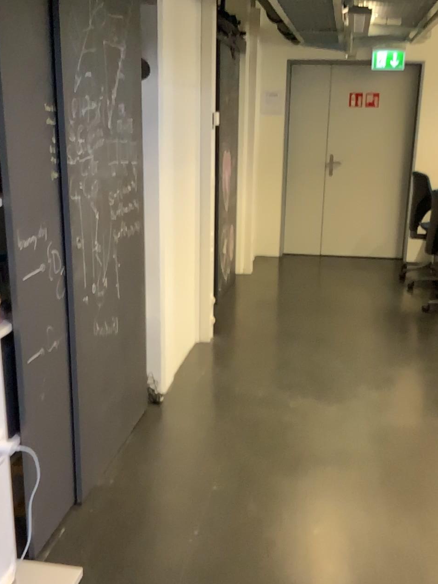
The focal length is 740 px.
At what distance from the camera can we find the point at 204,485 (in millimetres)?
3123

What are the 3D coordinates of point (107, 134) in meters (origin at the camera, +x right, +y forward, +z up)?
(-0.46, 3.10, 0.64)

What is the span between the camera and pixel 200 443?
3.52 metres

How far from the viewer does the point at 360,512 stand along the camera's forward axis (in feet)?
9.56

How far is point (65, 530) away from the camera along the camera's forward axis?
277cm

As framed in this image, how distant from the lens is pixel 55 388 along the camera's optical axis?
268 cm

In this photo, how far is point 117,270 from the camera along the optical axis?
3.34 meters

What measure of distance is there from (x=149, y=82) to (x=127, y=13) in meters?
0.43

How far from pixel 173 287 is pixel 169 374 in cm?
50

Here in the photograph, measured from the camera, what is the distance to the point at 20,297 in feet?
7.78

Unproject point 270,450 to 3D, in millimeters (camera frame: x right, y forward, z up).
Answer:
(242, 3457, -747)

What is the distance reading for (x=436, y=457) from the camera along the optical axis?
3.40 metres

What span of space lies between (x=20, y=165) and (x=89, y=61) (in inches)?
26.8

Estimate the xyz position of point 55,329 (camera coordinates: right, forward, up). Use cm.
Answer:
(-58, 266, -13)

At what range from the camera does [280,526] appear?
281 centimetres
